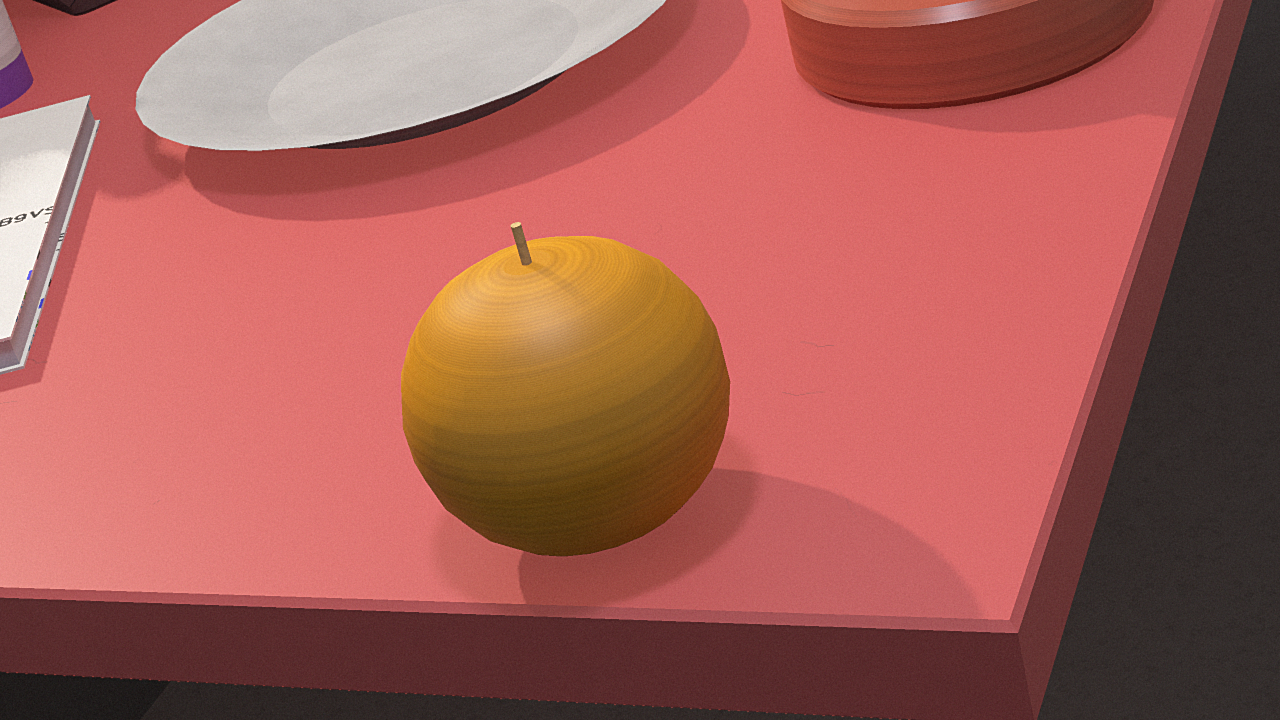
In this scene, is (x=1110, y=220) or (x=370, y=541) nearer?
(x=370, y=541)

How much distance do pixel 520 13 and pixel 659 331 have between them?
1.311 feet

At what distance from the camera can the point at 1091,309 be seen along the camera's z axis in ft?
1.89

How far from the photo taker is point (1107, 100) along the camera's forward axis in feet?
2.24

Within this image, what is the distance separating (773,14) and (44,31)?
38.6cm

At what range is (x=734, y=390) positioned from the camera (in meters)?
0.58

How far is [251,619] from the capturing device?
1.815 feet

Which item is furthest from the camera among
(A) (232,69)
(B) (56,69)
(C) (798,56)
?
(B) (56,69)

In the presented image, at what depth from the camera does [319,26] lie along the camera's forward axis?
90.1cm

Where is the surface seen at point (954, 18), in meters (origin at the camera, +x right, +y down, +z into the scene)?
(0.100, -0.108, 0.688)

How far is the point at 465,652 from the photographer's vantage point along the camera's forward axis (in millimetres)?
533

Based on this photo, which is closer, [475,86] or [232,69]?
[475,86]

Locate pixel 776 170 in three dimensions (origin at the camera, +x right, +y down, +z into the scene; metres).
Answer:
(0.044, -0.061, 0.697)

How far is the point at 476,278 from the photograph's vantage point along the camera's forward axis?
512mm

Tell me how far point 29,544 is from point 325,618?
0.353 feet

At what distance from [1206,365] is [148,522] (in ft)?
3.97

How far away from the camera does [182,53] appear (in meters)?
0.88

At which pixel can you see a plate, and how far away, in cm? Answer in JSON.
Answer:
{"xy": [366, 67], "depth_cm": 85.9}
